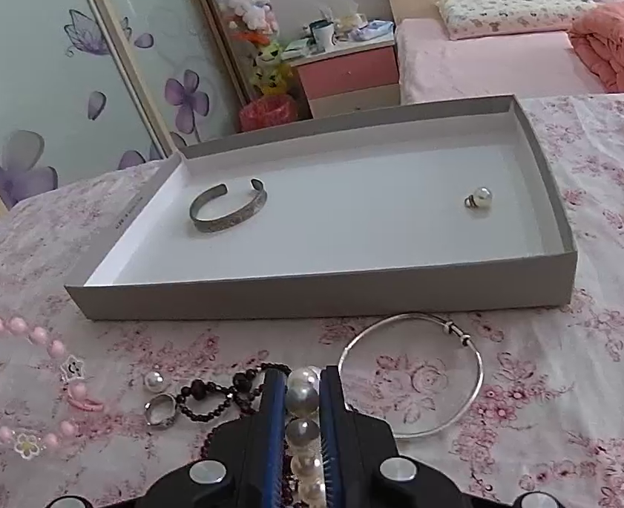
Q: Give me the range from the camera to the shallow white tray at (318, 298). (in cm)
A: 24.1 cm.
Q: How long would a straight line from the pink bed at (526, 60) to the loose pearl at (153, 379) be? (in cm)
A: 146.0 cm.
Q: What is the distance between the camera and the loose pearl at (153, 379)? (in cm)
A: 24.0 cm.
